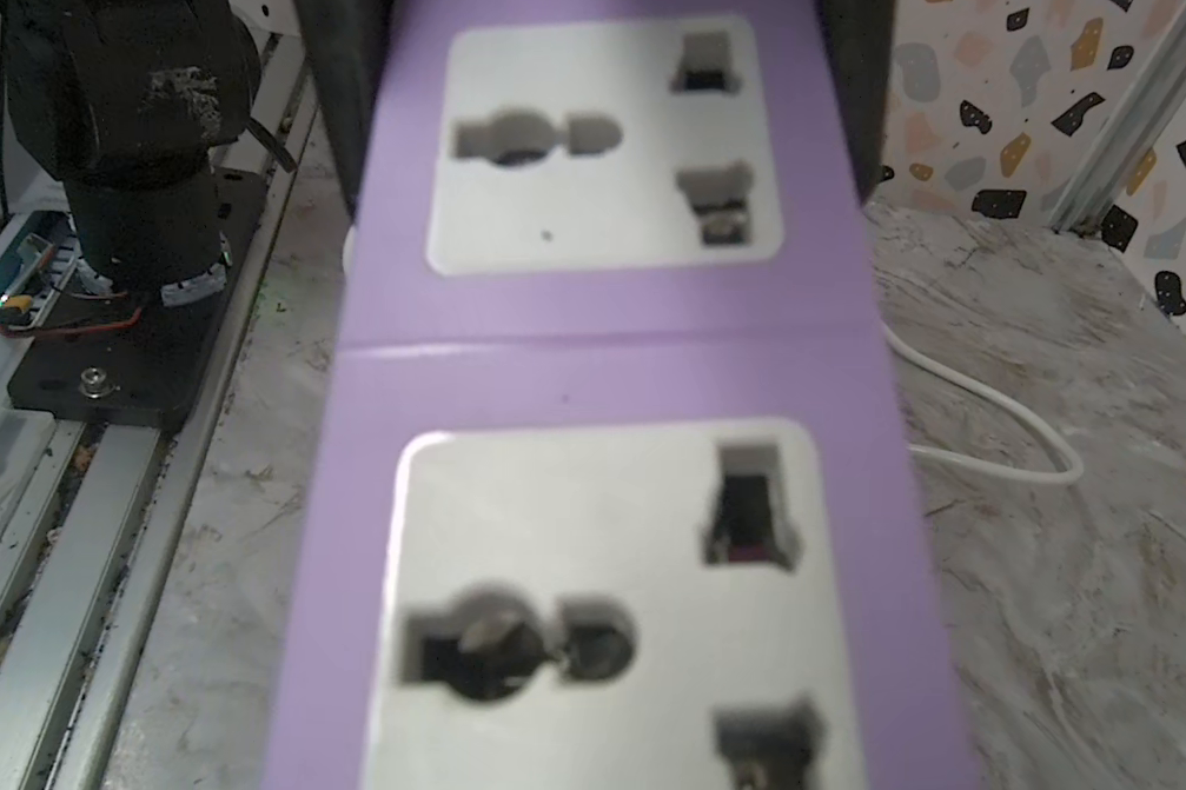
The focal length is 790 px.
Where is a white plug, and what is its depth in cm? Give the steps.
Location: (617, 761)
Opposite edges: (374, 682), (848, 666)
Size in the image = sqrt((848 - 374)^2 + (682 - 666)^2) = 474 px
Actual size ≈ 3.1 cm
Distance = focal length * actual size / size in the image = 790 * 3.1 / 474 = 5.2 cm
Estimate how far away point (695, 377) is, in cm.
6.3
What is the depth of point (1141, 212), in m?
0.754
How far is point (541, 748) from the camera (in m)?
0.050
